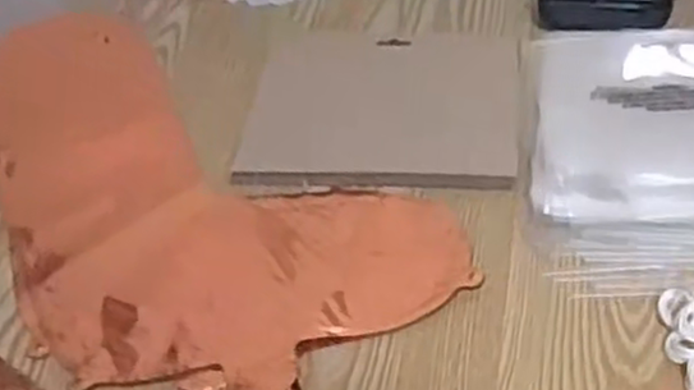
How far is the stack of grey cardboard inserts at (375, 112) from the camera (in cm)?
61.8
